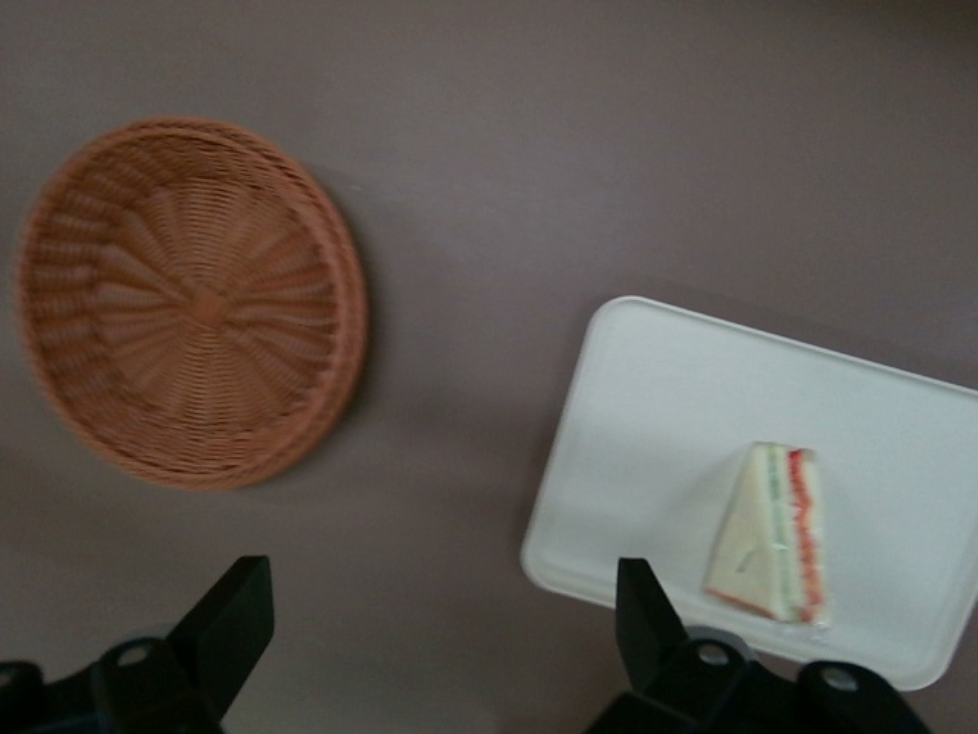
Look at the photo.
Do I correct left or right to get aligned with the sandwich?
Right
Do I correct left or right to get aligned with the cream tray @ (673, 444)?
Right
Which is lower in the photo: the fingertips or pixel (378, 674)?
Pixel (378, 674)
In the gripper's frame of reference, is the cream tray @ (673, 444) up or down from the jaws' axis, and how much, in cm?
Down 6.3 cm
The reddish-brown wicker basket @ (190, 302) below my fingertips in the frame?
No
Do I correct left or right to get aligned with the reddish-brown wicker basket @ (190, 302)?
Left
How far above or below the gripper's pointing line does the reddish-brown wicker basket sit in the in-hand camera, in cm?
Up 5.7 cm
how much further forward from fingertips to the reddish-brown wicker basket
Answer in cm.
Roughly 35.6 cm
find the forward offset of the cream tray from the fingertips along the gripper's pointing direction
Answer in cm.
Roughly 33.4 cm
